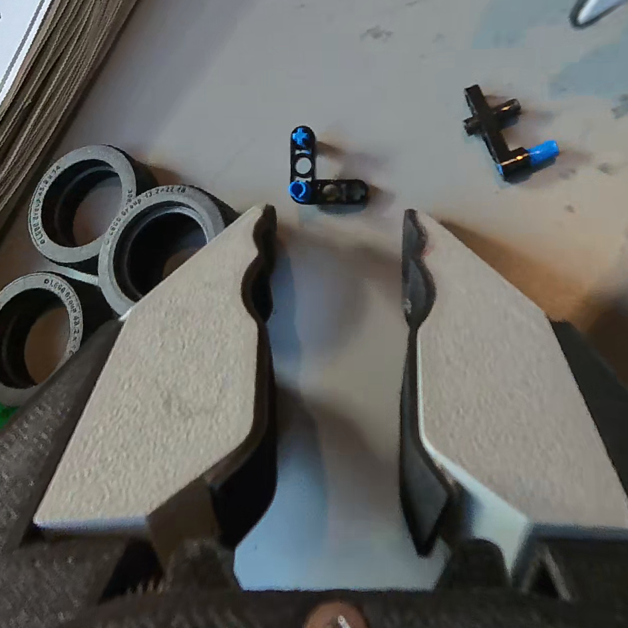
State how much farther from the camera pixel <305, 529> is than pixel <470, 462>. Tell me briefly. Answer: Pixel <305, 529> is farther by 7.9 cm.
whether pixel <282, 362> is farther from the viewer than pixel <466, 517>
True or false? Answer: true
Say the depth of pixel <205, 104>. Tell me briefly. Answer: The camera is 18.6 cm from pixel <205, 104>.
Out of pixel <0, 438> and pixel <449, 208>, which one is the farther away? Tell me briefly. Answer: Pixel <449, 208> is further.
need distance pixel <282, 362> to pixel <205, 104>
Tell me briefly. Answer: Close to 9.6 cm.
